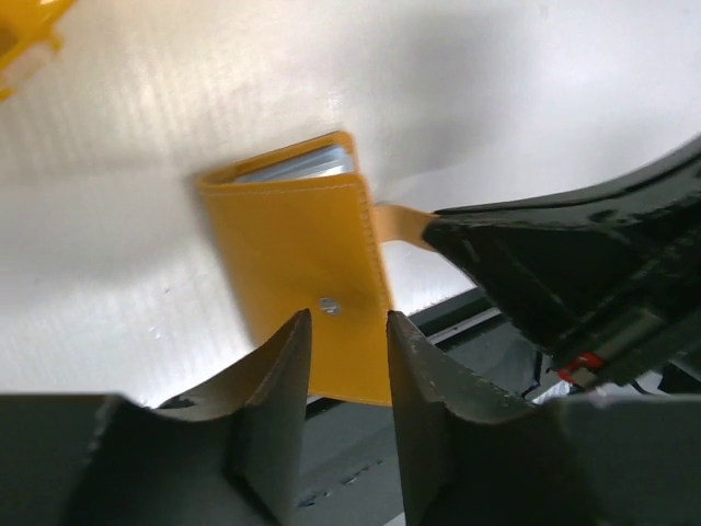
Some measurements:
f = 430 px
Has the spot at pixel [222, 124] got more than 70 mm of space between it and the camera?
yes
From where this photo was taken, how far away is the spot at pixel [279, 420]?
83 mm
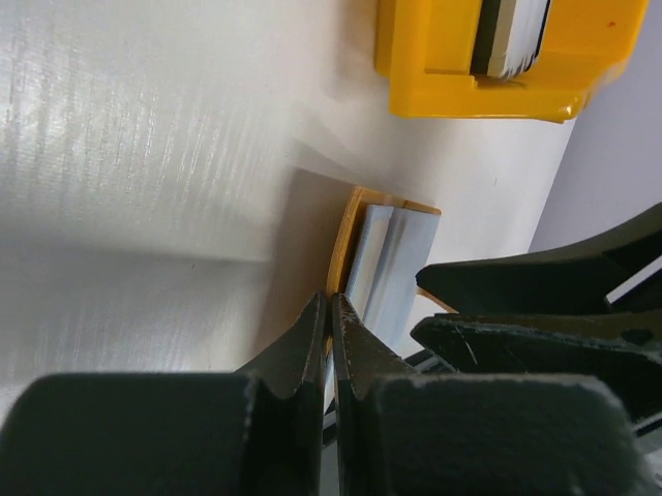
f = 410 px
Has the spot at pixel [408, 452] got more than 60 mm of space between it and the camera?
no
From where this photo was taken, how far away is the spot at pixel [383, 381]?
33 mm
